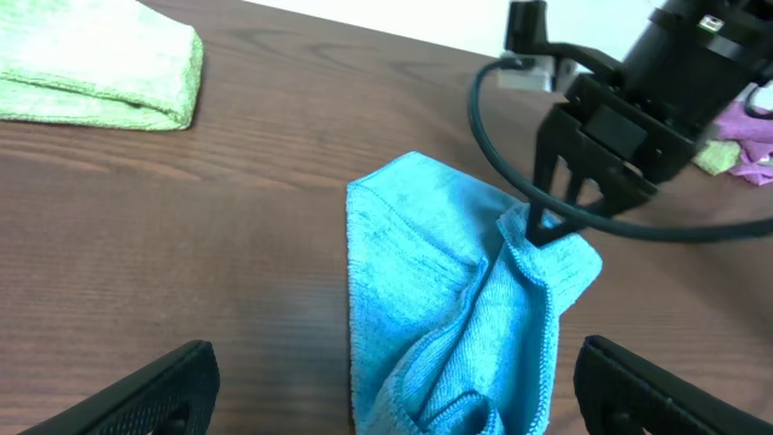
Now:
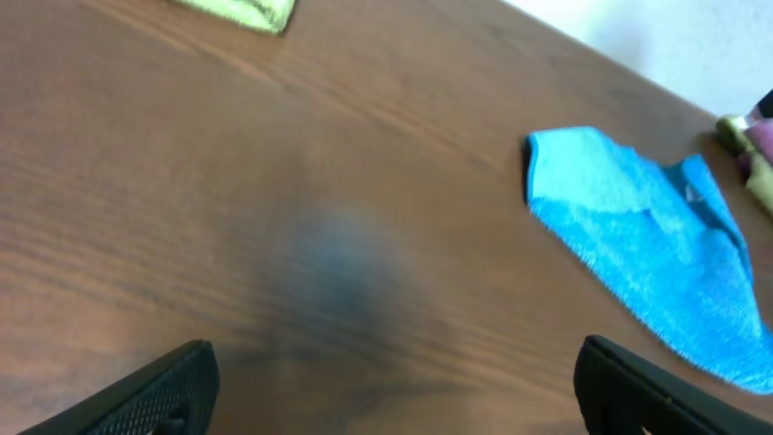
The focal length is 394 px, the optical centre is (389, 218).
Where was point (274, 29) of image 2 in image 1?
[181, 126]
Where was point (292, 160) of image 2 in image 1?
[223, 245]
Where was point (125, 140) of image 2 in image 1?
[49, 274]
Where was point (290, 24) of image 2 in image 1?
[197, 116]
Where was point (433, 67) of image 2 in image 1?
[345, 117]
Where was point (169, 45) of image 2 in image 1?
[80, 169]
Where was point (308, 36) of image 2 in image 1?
[218, 123]
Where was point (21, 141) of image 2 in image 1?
out of view
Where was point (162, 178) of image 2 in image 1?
[94, 300]
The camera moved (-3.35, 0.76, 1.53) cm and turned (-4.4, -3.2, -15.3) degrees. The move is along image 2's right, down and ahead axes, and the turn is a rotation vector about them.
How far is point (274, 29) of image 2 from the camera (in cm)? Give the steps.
In image 1: (181, 126)
Lens distortion: small
With the camera's turn undone = (181, 126) rotated by (4.4, 3.2, 15.3) degrees = (238, 47)
Disparity in x = 238 - 274 = -36 px
Pixels from centre = 238 - 389 = -151 px
Depth = (focal length · move right - pixels from centre · move ahead) / disparity = (394 · (-3.35) - (-151) · 1.53) / (-36) = (-1319.9 - (-231.03)) / (-36) = -1088.87 / (-36) = 30.2 cm
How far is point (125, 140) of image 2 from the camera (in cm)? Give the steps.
In image 1: (49, 274)
Lens distortion: small
With the camera's turn undone = (49, 274) rotated by (4.4, 3.2, 15.3) degrees = (87, 157)
Disparity in x = 87 - 125 = -38 px
Pixels from centre = 87 - 389 = -302 px
Depth = (focal length · move right - pixels from centre · move ahead) / disparity = (394 · (-3.35) - (-302) · 1.53) / (-38) = (-1319.9 - (-462.06)) / (-38) = -857.84 / (-38) = 22.6 cm
